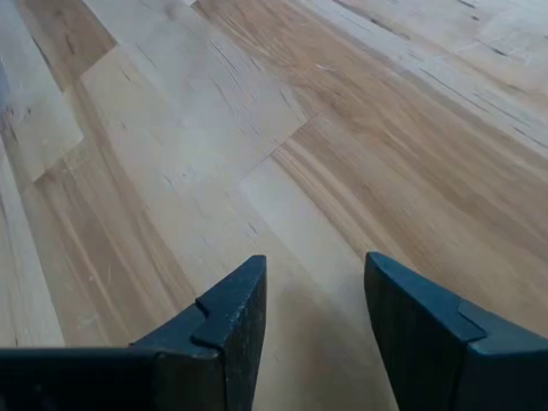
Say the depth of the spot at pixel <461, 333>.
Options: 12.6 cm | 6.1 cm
6.1 cm

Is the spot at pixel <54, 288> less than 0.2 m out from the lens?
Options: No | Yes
Yes

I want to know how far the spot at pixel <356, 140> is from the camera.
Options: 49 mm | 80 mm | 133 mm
133 mm

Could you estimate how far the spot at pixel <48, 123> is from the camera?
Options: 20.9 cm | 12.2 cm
20.9 cm

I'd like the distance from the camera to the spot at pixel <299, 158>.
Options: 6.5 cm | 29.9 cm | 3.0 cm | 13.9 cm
13.9 cm

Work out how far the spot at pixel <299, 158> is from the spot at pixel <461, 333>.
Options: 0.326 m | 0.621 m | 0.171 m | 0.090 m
0.090 m

